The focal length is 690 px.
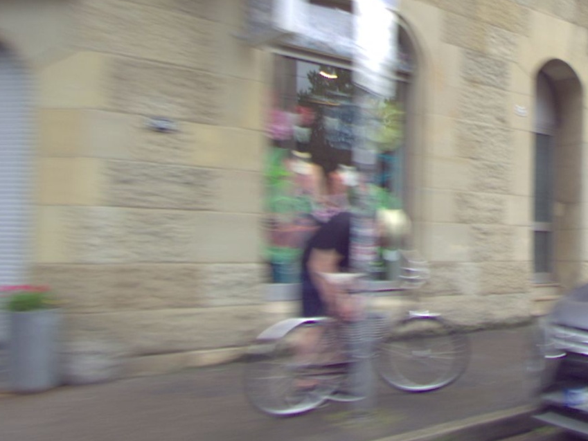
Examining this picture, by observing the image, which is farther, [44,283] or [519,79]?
[519,79]

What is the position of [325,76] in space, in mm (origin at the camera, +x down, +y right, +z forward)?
(-2357, 575, 11816)

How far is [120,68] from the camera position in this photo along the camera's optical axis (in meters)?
6.20

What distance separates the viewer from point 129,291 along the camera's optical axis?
6193 millimetres

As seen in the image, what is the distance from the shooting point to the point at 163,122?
20.9ft

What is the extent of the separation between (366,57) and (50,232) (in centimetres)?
306

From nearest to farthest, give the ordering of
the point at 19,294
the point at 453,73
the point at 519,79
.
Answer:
the point at 19,294 < the point at 453,73 < the point at 519,79

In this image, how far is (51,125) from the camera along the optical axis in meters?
6.12

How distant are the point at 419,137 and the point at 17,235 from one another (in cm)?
419

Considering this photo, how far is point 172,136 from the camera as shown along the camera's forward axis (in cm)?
641

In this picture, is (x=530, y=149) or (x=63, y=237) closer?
(x=63, y=237)

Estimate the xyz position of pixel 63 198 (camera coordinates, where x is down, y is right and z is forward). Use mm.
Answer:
(-176, -1819, 6071)

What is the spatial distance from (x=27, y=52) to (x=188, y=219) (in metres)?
1.82

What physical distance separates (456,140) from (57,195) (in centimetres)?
440

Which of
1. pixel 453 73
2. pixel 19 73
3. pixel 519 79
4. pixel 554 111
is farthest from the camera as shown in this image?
pixel 554 111

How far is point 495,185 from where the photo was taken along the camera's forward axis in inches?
332

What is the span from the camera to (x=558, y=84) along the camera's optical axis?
32.0ft

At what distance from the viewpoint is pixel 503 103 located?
8502 mm

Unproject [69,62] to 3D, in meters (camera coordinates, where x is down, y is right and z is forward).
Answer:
(-1.24, -1.78, 6.10)

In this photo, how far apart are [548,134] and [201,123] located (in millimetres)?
5794

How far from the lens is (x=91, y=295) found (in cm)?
603

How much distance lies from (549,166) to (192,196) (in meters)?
5.86

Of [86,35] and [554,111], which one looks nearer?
[86,35]
